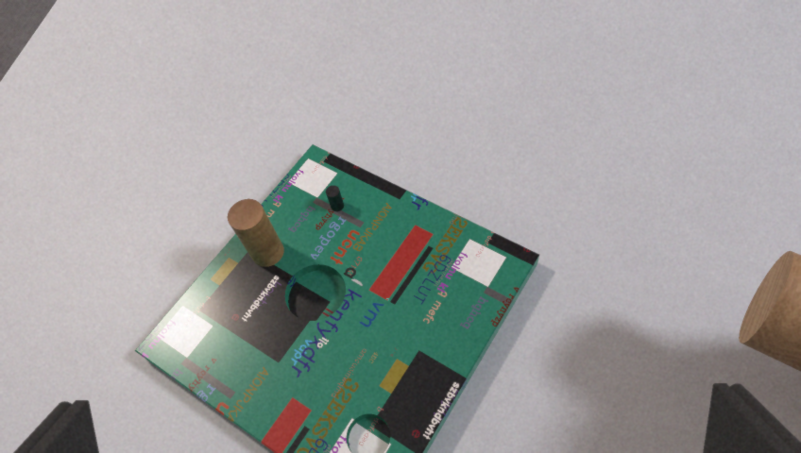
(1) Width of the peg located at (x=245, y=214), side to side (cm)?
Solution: 1.2
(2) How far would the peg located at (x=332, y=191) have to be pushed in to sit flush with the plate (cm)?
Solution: 1.0
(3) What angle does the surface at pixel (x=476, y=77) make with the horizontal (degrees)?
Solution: 0
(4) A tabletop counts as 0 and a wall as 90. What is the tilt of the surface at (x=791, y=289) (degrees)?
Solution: 14
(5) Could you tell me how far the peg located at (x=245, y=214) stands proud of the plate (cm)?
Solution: 2.7
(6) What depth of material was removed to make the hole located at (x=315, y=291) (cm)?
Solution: 0.5
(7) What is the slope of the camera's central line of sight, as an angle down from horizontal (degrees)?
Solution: 59
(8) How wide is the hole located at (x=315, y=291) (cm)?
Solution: 2.2
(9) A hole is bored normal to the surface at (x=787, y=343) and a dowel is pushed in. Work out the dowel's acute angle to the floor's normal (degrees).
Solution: 70
